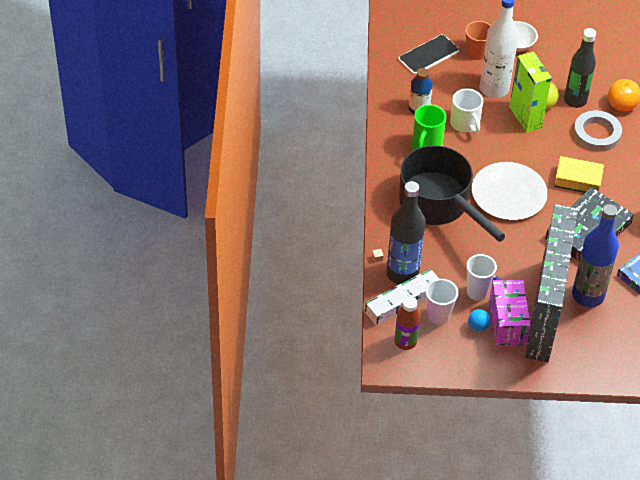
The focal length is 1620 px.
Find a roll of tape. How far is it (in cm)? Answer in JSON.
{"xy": [594, 142], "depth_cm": 397.3}
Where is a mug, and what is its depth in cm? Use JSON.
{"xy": [466, 111], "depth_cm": 395.7}
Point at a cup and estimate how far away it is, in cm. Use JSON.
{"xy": [440, 300], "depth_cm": 365.8}
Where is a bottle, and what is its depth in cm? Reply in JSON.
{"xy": [407, 324], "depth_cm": 352.5}
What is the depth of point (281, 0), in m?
5.501
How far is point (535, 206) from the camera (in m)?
3.855
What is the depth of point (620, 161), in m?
3.969
